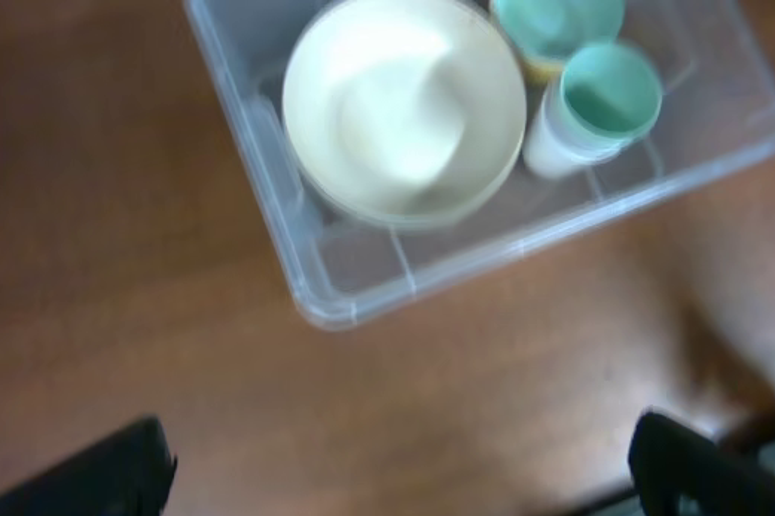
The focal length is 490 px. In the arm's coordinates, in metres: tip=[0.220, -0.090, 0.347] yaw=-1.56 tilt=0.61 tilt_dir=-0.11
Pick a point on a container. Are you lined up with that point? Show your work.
Container: at (360, 268)
Spot straight below the gripper: (371, 363)
Offset right in the picture ≈ -0.012 m
Offset up in the picture ≈ 0.087 m
Picture right, in the arm's axes = (cos(yaw), sin(yaw)) = (cos(-1.56), sin(-1.56)) = (0.011, -1.000)
Picture up, in the arm's axes = (-sin(yaw), cos(yaw)) = (1.000, 0.011)
Move = offset right × picture right + offset up × picture up = -0.012 × (0.011, -1.000) + 0.087 × (1.000, 0.011) = (0.087, 0.013) m
Goal = tip + move = (0.220, -0.090) + (0.087, 0.013) = (0.307, -0.077) m
Length of the move = √(0.087² + 0.013²) = 0.088 m
Lined up (within 0.02 m)? 0.088 ≥ 0.02, so no
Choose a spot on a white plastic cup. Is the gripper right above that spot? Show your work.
White plastic cup: at (601, 104)
Spot straight below the gripper: (371, 363)
Offset right in the picture ≈ 0.187 m
Offset up in the picture ≈ 0.219 m
Picture right, in the arm's axes = (cos(yaw), sin(yaw)) = (cos(-1.56), sin(-1.56)) = (0.011, -1.000)
Picture up, in the arm's axes = (-sin(yaw), cos(yaw)) = (1.000, 0.011)
Move = offset right × picture right + offset up × picture up = 0.187 × (0.011, -1.000) + 0.219 × (1.000, 0.011) = (0.221, -0.185) m
Goal = tip + move = (0.220, -0.090) + (0.221, -0.185) = (0.441, -0.275) m
Length of the move = √(0.221² + (-0.185)²) = 0.288 m
Lined up (within 0.02 m)? 0.288 ≥ 0.02, so no
